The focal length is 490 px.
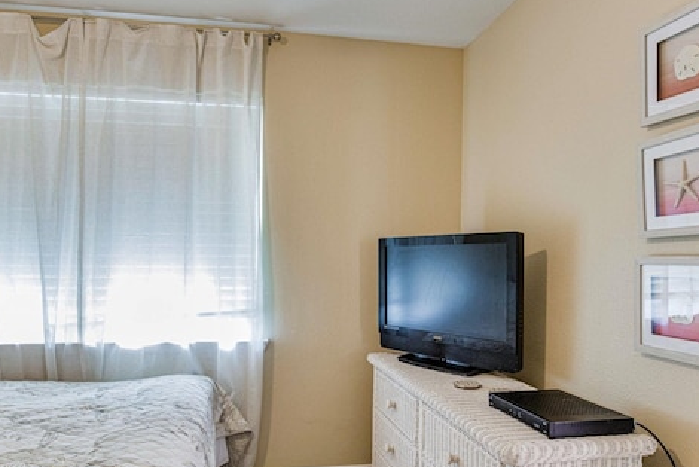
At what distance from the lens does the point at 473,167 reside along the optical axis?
9.42ft

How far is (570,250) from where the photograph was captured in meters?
1.99

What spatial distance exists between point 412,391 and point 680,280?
41.0 inches

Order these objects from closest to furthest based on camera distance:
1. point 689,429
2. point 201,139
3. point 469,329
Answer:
point 689,429, point 469,329, point 201,139

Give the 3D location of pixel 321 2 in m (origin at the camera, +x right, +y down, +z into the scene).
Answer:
(-0.14, -1.14, 2.48)

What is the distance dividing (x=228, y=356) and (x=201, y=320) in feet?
0.80

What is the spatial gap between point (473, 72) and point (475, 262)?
1.30 meters

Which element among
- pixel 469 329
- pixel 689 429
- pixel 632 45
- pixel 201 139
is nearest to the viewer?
pixel 689 429

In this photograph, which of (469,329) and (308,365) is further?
(308,365)

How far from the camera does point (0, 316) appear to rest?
2.34 meters

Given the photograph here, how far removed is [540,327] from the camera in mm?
2159

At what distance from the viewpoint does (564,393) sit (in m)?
1.78

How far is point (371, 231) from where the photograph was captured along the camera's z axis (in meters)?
2.88

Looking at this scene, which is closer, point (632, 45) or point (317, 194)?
point (632, 45)

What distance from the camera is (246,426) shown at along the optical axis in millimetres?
2529

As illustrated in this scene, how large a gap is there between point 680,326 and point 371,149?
182 centimetres

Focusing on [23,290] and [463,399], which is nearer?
[463,399]

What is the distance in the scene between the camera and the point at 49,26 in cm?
252

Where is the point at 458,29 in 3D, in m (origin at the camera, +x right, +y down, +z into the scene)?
(0.59, -1.11, 2.79)

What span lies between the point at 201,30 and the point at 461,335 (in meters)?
2.08

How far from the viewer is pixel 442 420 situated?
1807 mm

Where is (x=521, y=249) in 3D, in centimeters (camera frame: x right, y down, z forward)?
(68, 7, 199)

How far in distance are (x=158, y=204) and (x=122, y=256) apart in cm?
33
